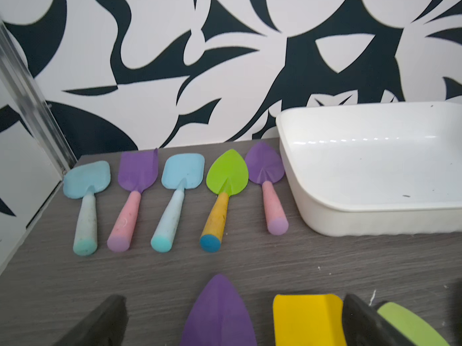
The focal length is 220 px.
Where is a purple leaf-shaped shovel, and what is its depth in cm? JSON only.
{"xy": [219, 345], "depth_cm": 20.1}
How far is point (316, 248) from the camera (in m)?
0.28
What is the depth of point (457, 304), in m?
0.23
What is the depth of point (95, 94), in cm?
42.6
